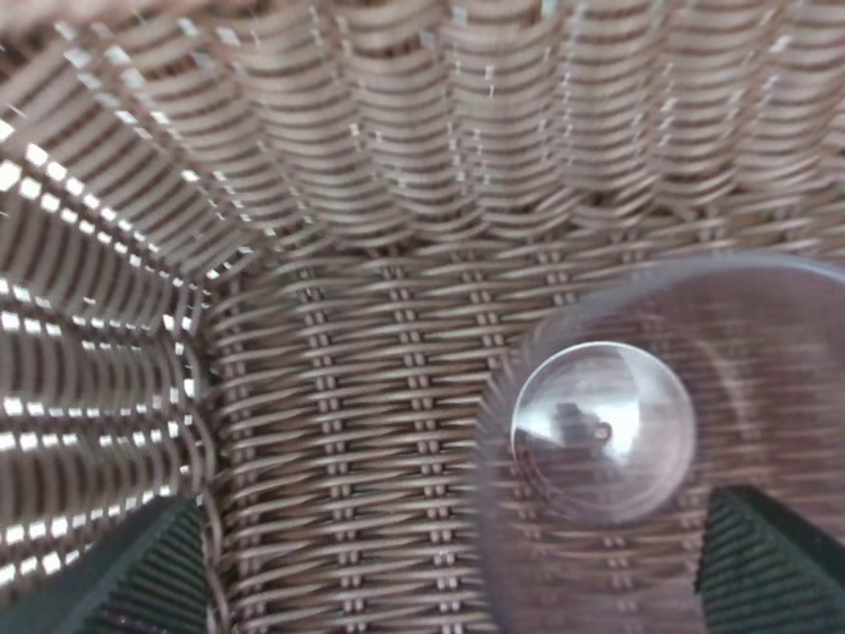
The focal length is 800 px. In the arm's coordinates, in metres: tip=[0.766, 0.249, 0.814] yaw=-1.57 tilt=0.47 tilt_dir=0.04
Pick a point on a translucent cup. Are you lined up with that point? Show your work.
Translucent cup: at (660, 449)
Spot straight below the gripper: (448, 455)
Gap right in the image ≈ 0.056 m
Gap up in the image ≈ 0.001 m
Image right, in the arm's axes = (cos(yaw), sin(yaw)) = (cos(-1.57), sin(-1.57)) = (0.001, -1.000)
Image up, in the arm's axes = (-sin(yaw), cos(yaw)) = (1.000, 0.001)
Move = gap right × image right + gap up × image up = 0.056 × (0.001, -1.000) + 0.001 × (1.000, 0.001) = (0.001, -0.056) m
New position = tip + move = (0.766, 0.249) + (0.001, -0.056) = (0.767, 0.193) m
Distance to move = √(0.001² + (-0.056)²) = 0.056 m
Lined up (within 0.02 m)? 0.056 ≥ 0.02, so no
